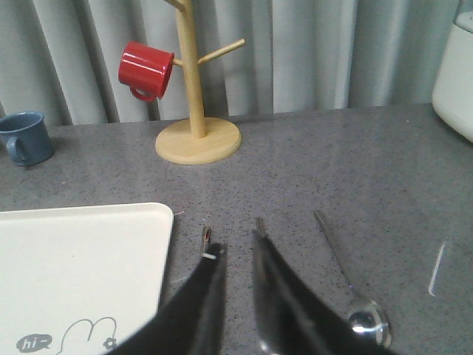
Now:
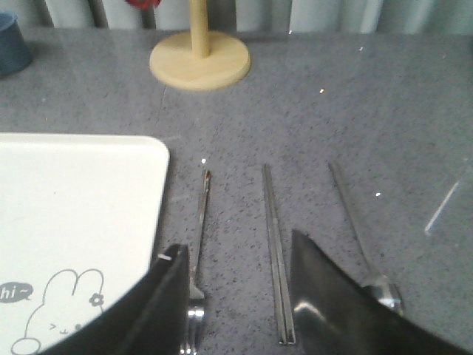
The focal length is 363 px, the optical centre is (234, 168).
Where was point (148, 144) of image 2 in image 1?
[155, 208]
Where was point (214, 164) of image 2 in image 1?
[213, 221]
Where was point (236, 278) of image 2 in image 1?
[237, 315]
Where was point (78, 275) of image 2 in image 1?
[93, 323]
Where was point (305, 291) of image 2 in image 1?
on the gripper
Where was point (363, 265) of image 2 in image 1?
[352, 296]
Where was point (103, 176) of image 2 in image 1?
[115, 238]
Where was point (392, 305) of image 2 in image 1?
[380, 329]
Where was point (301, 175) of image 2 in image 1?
[290, 224]
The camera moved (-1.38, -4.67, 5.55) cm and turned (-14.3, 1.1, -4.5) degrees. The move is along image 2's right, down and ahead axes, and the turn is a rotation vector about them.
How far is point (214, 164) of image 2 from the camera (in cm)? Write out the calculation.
In image 1: (213, 221)
Lens distortion: small
Without the rotation = (213, 221) rotated by (14.3, -1.1, 4.5) degrees = (206, 128)
Disparity in y = 128 - 164 = -36 px
Pixels from centre = 128 - 168 = -40 px
Depth = (focal length * move down - pixels from centre * move ahead) / disparity = (363 * (-4.67) - (-40) * 5.55) / (-36) = (-1695.21 - (-222)) / (-36) = -1473.21 / (-36) = 40.9 cm
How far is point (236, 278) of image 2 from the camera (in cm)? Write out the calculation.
In image 1: (237, 315)
Lens distortion: small
Without the rotation = (237, 315) rotated by (14.3, -1.1, 4.5) degrees = (223, 217)
Disparity in y = 217 - 278 = -61 px
Pixels from centre = 217 - 168 = 49 px
Depth = (focal length * move down - pixels from centre * move ahead) / disparity = (363 * (-4.67) - 49 * 5.55) / (-61) = (-1695.21 - 271.95) / (-61) = -1967.16 / (-61) = 32.2 cm
